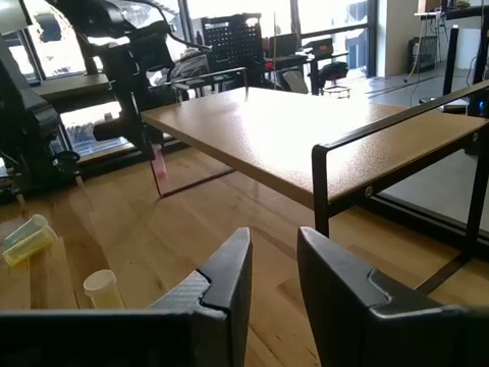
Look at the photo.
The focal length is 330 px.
**Question:** Tell me the up/down offset of the white cap at (100, 281) relative to the end effector's line of sight in the wrist image. [cm]
**Answer:** down by 12.6cm

**Question:** how far sideways is the white cap at (100, 281) from the tool tip
[cm]
**Answer:** left by 14.2cm

**Question:** Tell me the distance from the viewpoint to the white cap at (100, 281). [cm]
**Answer:** 29.0cm

